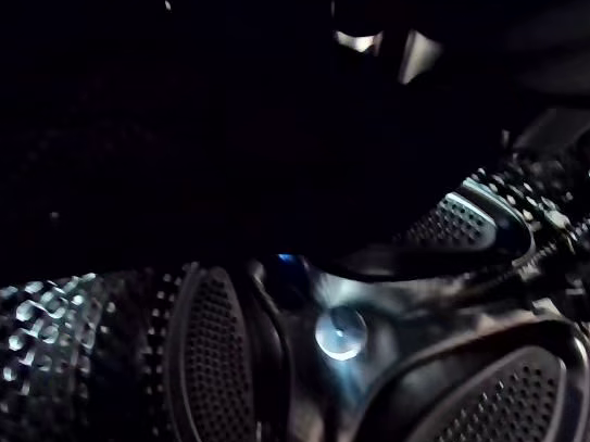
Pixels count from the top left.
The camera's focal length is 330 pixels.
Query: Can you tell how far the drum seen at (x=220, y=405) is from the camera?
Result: Estimated at 43.2 centimeters.
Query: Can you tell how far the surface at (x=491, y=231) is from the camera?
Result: Estimated at 38.8 centimeters.
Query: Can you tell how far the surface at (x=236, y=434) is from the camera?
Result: Estimated at 41.3 centimeters.
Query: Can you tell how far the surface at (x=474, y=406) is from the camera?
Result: Estimated at 33.3 centimeters.
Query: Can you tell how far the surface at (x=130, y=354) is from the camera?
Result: Estimated at 43.1 centimeters.
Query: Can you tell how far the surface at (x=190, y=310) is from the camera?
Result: Estimated at 46.4 centimeters.
